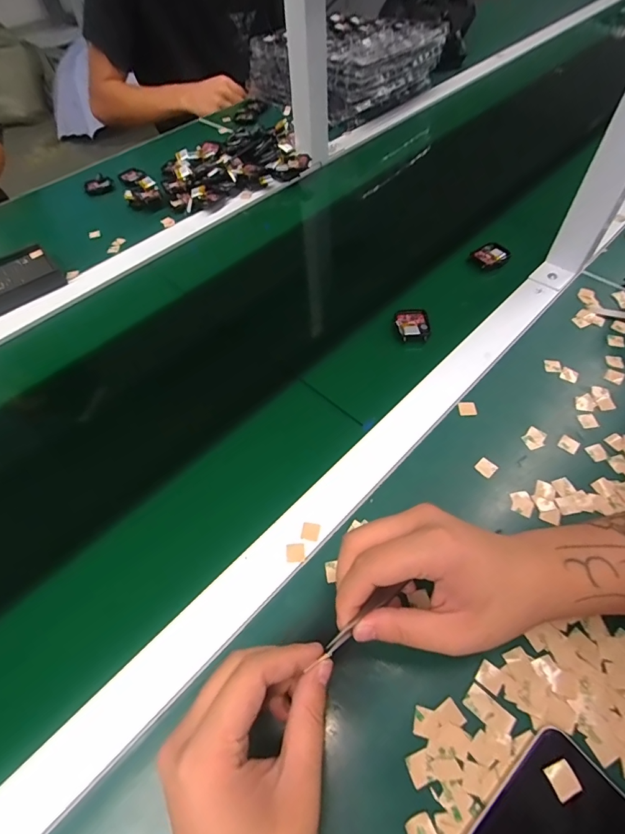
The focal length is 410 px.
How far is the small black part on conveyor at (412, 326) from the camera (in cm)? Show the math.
Edges: (394, 325), (430, 325)
True size ~ 4.0 cm
Apparent size = 430 - 394 = 36 px
Depth = focal length * true size / apparent size = 410 * 4.0 / 36 = 45.6 cm
